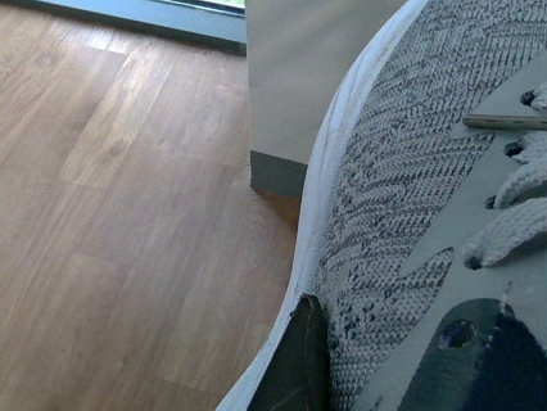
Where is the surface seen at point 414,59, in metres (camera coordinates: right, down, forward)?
(0.033, -0.034, 0.119)

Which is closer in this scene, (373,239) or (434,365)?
(434,365)

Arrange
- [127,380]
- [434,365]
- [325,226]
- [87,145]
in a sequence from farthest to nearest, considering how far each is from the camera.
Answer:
1. [87,145]
2. [127,380]
3. [325,226]
4. [434,365]

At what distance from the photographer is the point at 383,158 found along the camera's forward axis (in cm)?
10.5

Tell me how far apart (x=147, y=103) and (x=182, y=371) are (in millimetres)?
537

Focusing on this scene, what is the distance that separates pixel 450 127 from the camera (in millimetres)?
99

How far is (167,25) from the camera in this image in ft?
3.57

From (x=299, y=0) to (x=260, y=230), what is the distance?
0.43 m

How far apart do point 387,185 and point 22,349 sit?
0.81 m

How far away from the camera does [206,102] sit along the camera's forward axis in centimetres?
102.3

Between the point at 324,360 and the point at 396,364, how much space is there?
1.4 centimetres

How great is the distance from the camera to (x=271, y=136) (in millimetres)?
741

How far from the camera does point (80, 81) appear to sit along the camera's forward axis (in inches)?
41.38

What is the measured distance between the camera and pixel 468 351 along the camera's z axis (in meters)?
0.06

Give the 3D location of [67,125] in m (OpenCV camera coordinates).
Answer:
(-0.399, -0.155, 0.990)

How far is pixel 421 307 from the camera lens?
0.08m

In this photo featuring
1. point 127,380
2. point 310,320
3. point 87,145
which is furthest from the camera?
point 87,145

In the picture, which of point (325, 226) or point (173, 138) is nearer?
point (325, 226)

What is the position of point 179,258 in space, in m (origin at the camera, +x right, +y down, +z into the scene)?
(-0.154, 0.087, 0.842)

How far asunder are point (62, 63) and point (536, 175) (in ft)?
3.77

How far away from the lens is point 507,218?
0.247ft

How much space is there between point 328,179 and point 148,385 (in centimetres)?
69.1

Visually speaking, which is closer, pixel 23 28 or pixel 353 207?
pixel 353 207
